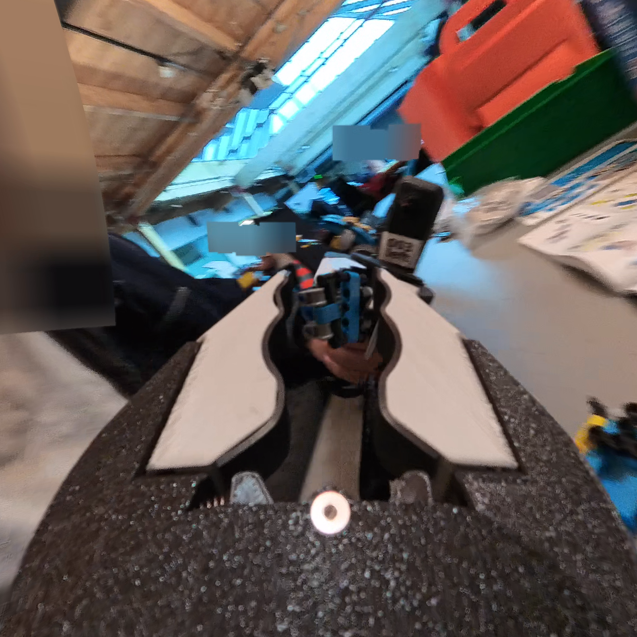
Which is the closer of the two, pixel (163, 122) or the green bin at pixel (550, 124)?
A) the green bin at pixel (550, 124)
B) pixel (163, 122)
A
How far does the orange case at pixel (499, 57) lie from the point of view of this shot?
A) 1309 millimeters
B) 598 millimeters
B
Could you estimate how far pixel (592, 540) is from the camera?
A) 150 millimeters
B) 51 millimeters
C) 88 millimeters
B
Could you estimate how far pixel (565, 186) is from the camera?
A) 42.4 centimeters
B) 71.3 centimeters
A
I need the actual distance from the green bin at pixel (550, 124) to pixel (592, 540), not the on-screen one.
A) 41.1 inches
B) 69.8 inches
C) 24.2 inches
C
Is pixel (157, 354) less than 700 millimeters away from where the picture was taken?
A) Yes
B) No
A
